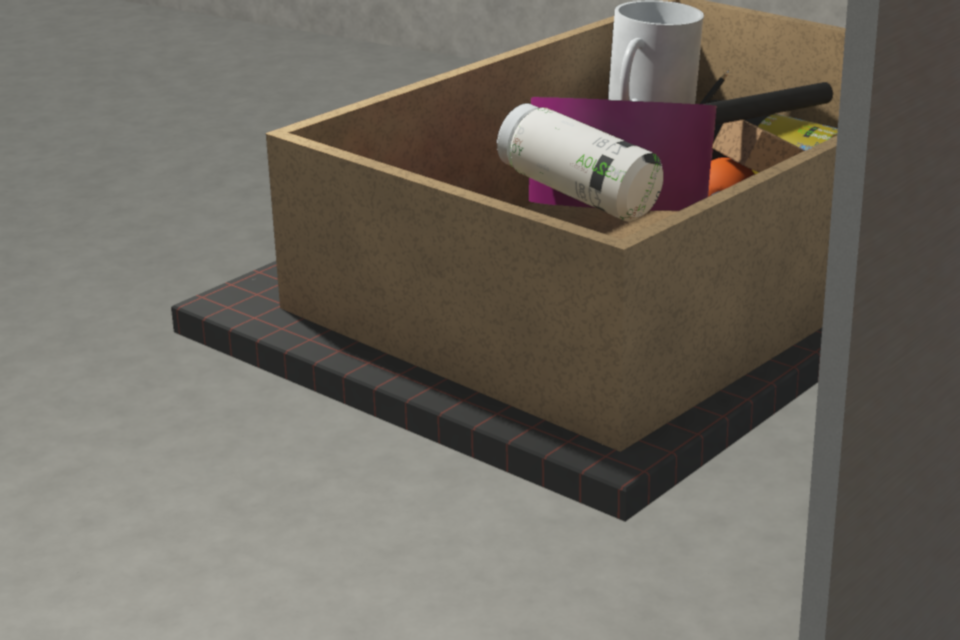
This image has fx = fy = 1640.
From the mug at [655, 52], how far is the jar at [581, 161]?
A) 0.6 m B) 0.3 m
B

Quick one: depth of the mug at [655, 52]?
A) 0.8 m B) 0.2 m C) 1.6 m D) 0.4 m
C

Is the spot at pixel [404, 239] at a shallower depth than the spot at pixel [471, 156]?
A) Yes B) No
A

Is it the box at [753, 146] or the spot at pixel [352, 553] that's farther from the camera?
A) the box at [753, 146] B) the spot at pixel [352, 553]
B

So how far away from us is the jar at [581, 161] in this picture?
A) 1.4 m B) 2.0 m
A

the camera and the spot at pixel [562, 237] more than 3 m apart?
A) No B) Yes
A

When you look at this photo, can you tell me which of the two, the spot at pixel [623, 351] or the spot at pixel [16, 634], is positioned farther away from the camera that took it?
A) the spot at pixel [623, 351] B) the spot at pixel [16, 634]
B

